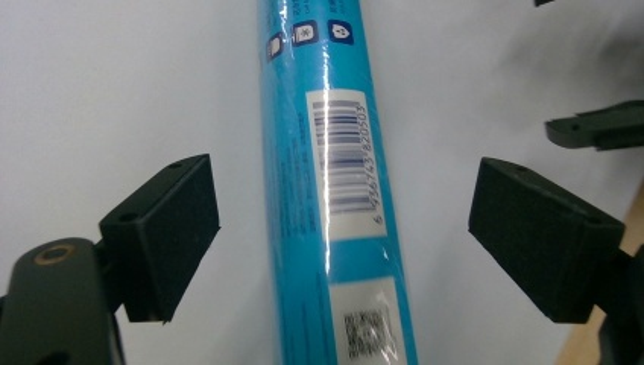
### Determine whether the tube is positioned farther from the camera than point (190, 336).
Nope.

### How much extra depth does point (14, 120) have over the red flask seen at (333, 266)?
I'd need a view that shows the red flask, and this one doesn't.

